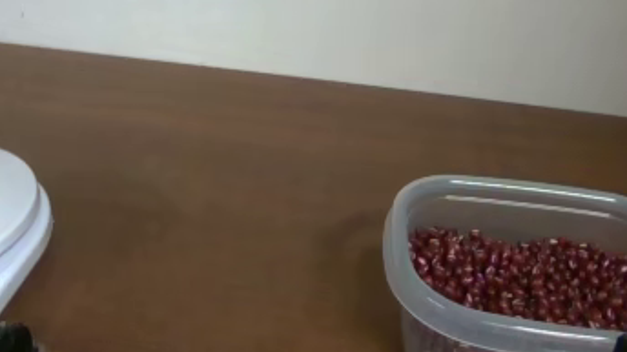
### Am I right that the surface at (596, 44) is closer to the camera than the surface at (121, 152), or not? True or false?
False

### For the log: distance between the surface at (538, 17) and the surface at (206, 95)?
33.5 centimetres

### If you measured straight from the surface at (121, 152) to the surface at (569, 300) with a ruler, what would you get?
34.0 centimetres

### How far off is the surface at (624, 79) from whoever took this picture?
59.7 centimetres

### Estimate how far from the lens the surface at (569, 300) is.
30.6 centimetres

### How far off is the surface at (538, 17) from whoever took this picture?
57.1 centimetres

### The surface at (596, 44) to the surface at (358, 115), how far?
25.4 centimetres

